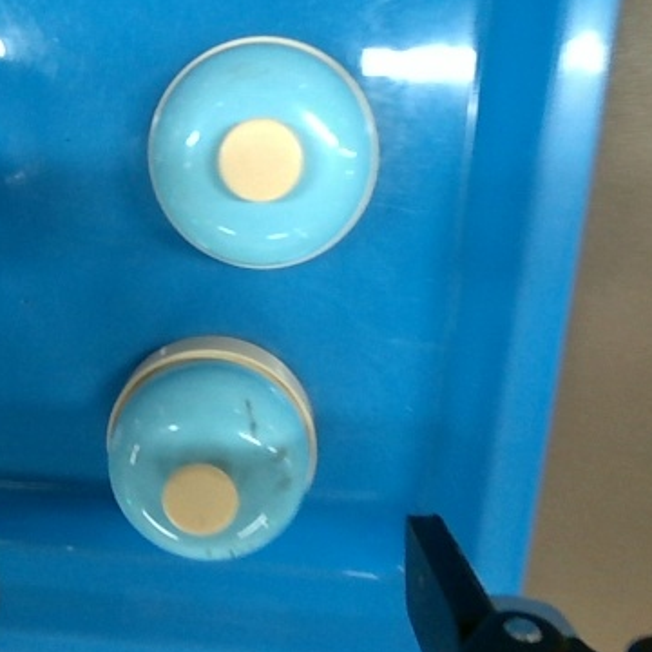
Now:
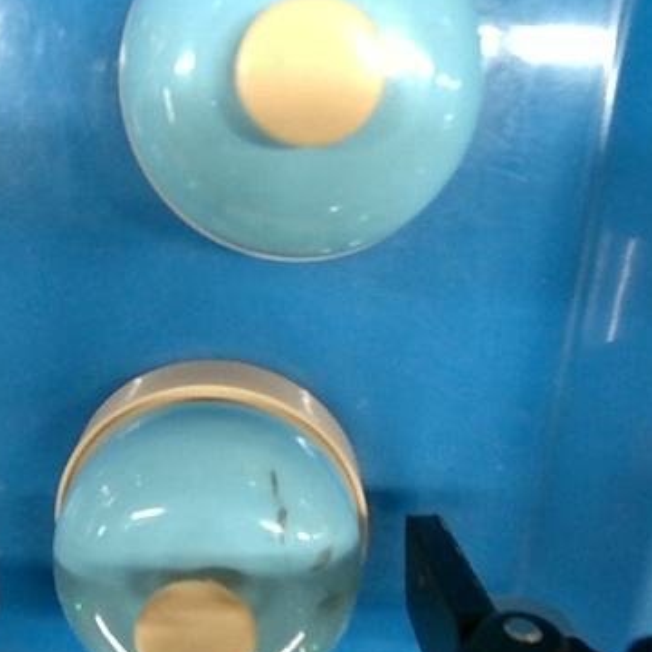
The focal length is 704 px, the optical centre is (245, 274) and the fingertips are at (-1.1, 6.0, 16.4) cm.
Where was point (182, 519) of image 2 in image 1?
[190, 432]
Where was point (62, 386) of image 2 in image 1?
[112, 354]
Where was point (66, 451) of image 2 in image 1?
[114, 396]
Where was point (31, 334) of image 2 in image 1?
[91, 319]
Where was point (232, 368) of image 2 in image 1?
[224, 340]
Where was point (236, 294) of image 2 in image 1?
[226, 290]
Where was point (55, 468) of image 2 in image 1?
[107, 408]
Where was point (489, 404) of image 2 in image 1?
[399, 364]
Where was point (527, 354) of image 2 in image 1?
[422, 329]
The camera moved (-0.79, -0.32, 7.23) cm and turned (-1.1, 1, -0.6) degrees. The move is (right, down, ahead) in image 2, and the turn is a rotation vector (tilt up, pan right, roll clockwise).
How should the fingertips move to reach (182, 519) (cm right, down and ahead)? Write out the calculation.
Same point in image 1: (190, 432)
Lens distortion: small
Corrected for the turn = (190, 432) rotated by (1.1, -1, 0.6) degrees = (176, 417)
Parallax in y = 417 − 519 = -102 px
Pixels from centre = 417 − 274 = 143 px
Depth = (focal length × move down − pixels from centre × move ahead) / parallax = (704 × (-0.32) − 143 × 7.23) / (-102) = (-225.28 − 1033.89) / (-102) = -1259.17 / (-102) = 12.3 cm
Right of the camera = (x − centre x) × depth / focal length = (182 − 245) × 12.3 / 704 = -1.1 cm
Down from the camera = (y − centre y) × depth / focal length = (519 − 274) × 12.3 / 704 = 4.3 cm
From the fingertips = (right, down, depth) − fingertips = (-1.1, 4.3, 12.3) − (-1.1, 6.0, 16.4) = (0.0, -1.7, -4.1) cm
If I closed now, would that point be between the fingertips? no
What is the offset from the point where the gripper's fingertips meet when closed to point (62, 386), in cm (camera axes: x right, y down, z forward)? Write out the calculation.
Same point in image 1: (112, 354)
Lens distortion: small
Corrected for the turn = (112, 354) rotated by (1.1, -1, 0.6) degrees = (99, 339)
Parallax in y = 339 − 386 = -47 px
Pixels from centre = 339 − 274 = 65 px
Depth = (focal length × move down − pixels from centre × move ahead) / parallax = (704 × (-0.32) − 65 × 7.23) / (-47) = (-225.28 − 469.95) / (-47) = -695.23 / (-47) = 14.8 cm
Right of the camera = (x − centre x) × depth / focal length = (62 − 245) × 14.8 / 704 = -3.8 cm
Down from the camera = (y − centre y) × depth / focal length = (386 − 274) × 14.8 / 704 = 2.4 cm
From the fingertips = (right, down, depth) − fingertips = (-3.8, 2.4, 14.8) − (-1.1, 6.0, 16.4) = (-2.7, -3.6, -1.6) cm
If I closed now, would that point be between the fingertips? no
